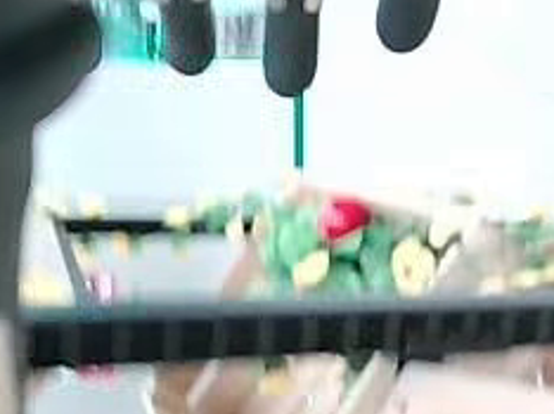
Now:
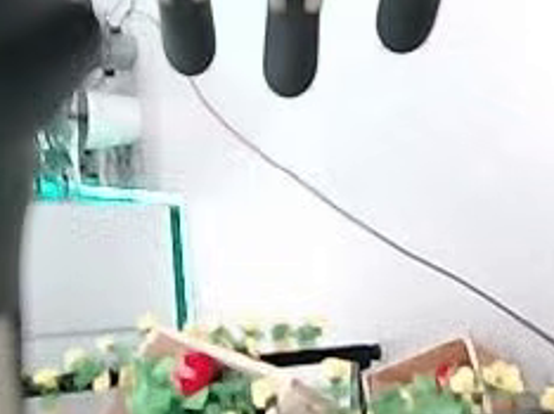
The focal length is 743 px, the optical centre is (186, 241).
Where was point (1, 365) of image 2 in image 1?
on the gripper
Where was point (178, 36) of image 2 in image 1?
on the gripper
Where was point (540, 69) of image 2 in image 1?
out of view
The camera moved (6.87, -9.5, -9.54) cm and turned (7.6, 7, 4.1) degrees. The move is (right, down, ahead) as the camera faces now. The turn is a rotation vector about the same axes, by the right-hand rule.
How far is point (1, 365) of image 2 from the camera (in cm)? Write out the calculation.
In image 1: it moves with the camera, so can't triangulate
Estimated depth ~ 8.8 cm
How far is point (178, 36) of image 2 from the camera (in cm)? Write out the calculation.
In image 1: it moves with the camera, so can't triangulate
Estimated depth ~ 18.5 cm
